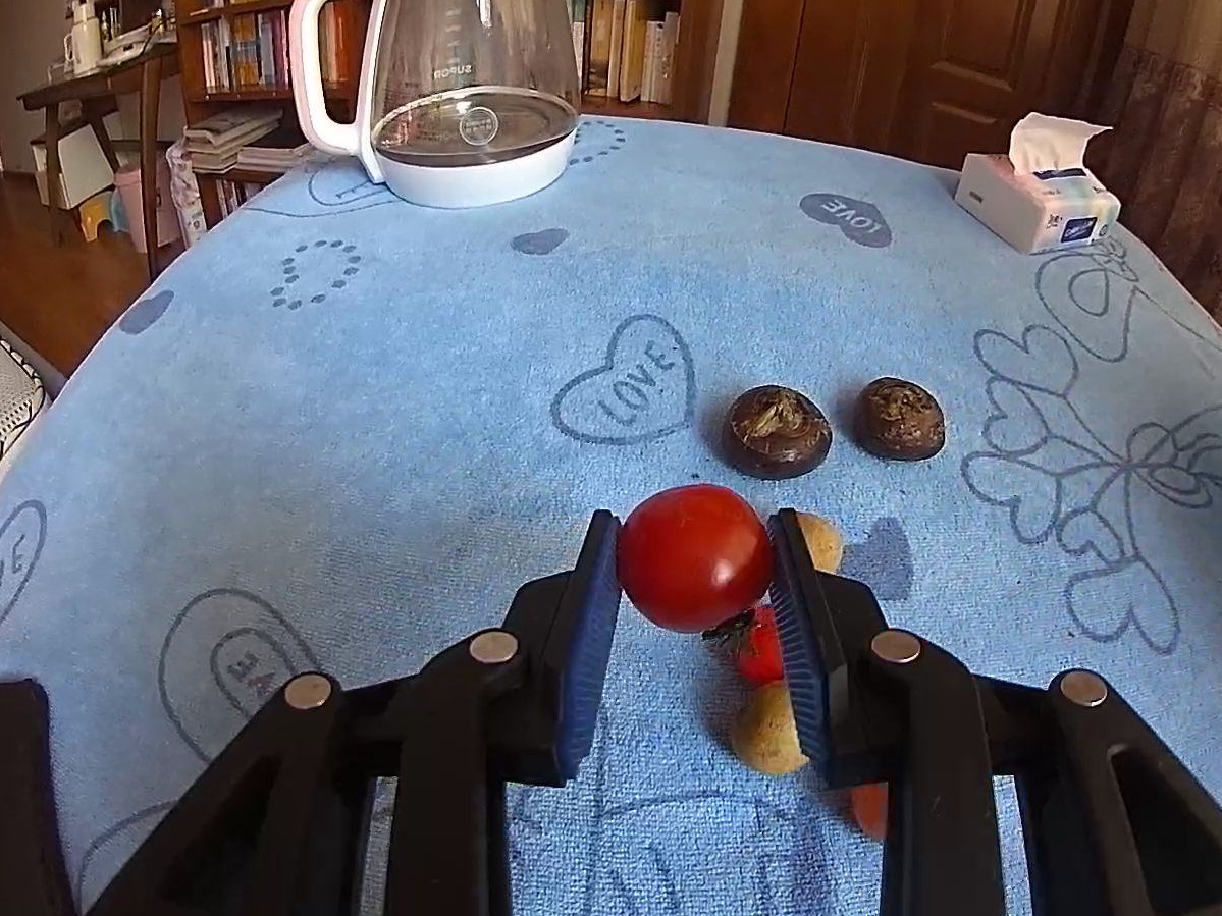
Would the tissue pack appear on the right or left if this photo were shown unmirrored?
right
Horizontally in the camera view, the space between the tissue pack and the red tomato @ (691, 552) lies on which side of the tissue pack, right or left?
left
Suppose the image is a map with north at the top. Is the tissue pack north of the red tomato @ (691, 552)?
yes
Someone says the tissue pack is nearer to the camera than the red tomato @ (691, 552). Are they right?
no
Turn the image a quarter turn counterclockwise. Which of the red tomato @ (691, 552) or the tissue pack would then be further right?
the red tomato
